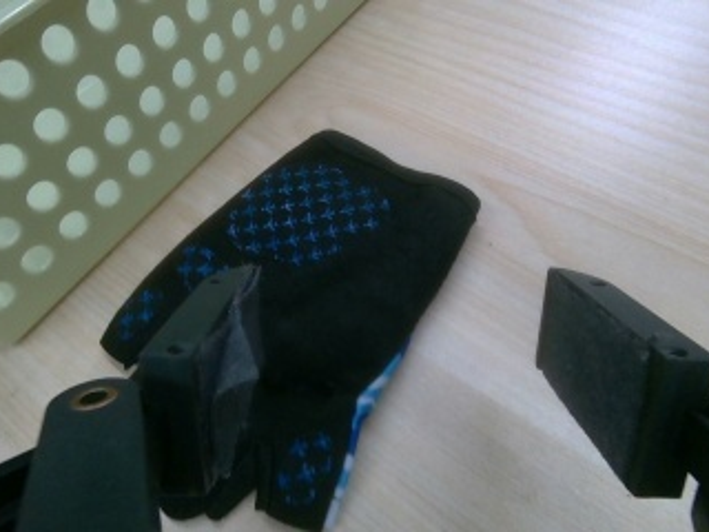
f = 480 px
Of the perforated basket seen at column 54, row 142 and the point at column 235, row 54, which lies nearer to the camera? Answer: the perforated basket seen at column 54, row 142
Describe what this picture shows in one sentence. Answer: A black fingerless-style glove with blue grip patterns lies on a light wood-grain surface beside a perforated beige container, with dark gripper jaws in the foreground.
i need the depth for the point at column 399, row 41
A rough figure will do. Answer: 22cm
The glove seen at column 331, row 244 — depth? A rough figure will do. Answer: 16cm
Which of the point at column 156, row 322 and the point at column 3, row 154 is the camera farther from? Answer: the point at column 156, row 322
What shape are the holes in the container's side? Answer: Round or slightly oval
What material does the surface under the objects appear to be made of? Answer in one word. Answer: Wood
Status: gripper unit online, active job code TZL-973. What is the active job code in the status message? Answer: The active job code is TZL-973.
